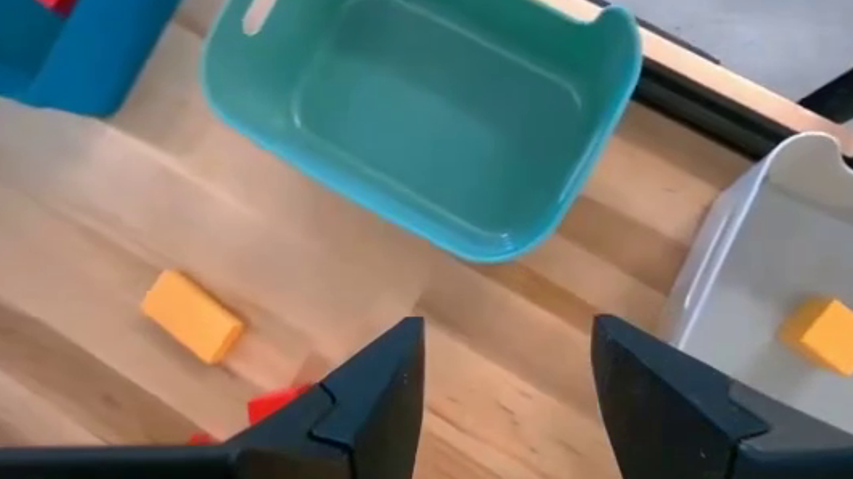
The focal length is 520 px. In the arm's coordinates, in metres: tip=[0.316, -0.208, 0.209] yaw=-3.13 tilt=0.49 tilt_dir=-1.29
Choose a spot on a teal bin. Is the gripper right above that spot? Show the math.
Teal bin: at (432, 92)
Where the gripper would land: (533, 315)
Gap right in the picture ≈ -0.062 m
Gap up in the picture ≈ 0.144 m
Picture right, in the arm's axes = (cos(yaw), sin(yaw)) = (cos(-3.13), sin(-3.13)) = (-1.000, -0.012)
Picture up, in the arm's axes = (-sin(yaw), cos(yaw)) = (0.012, -1.000)
Move = gap right × picture right + gap up × picture up = -0.062 × (-1.000, -0.012) + 0.144 × (0.012, -1.000) = (0.064, -0.143) m
Goal = tip + move = (0.316, -0.208) + (0.064, -0.143) = (0.380, -0.351) m
Distance to move = √(0.064² + (-0.143)²) = 0.157 m
Lined up (within 0.02 m)? 0.157 ≥ 0.02, so no
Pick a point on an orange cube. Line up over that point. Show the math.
Orange cube: at (826, 331)
Where the gripper would land: (533, 315)
Gap right in the picture ≈ 0.159 m
Gap up in the picture ≈ -0.008 m
Picture right, in the arm's axes = (cos(yaw), sin(yaw)) = (cos(-3.13), sin(-3.13)) = (-1.000, -0.012)
Picture up, in the arm's axes = (-sin(yaw), cos(yaw)) = (0.012, -1.000)
Move = gap right × picture right + gap up × picture up = 0.159 × (-1.000, -0.012) + (-0.008) × (0.012, -1.000) = (-0.159, 0.006) m
Goal = tip + move = (0.316, -0.208) + (-0.159, 0.006) = (0.157, -0.202) m
Distance to move = √((-0.159)² + 0.006²) = 0.159 m
Lined up before moving (within 0.02 m)? 0.159 ≥ 0.02, so no
